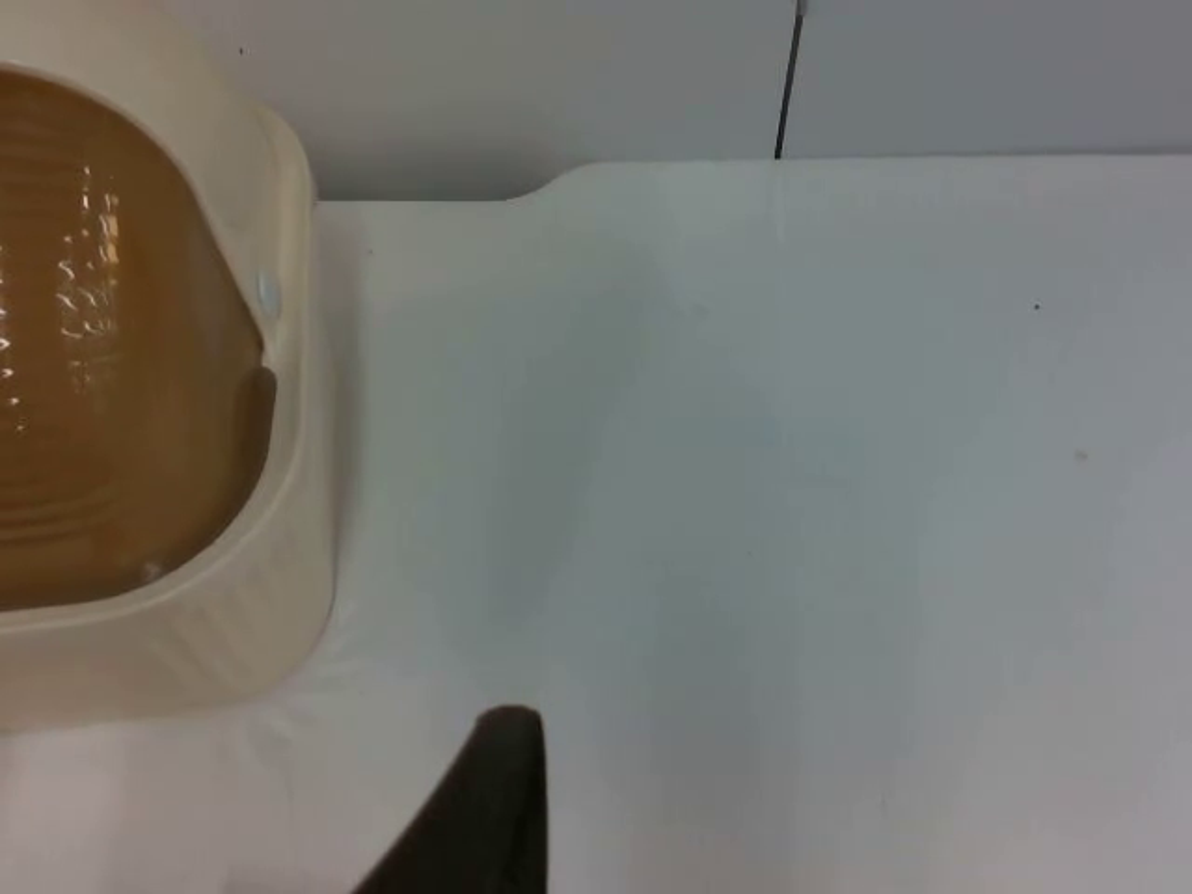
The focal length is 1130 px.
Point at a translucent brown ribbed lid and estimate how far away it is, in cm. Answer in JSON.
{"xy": [135, 380], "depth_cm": 36.2}
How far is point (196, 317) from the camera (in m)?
0.388
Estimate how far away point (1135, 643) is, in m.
0.511
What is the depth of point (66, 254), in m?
0.357
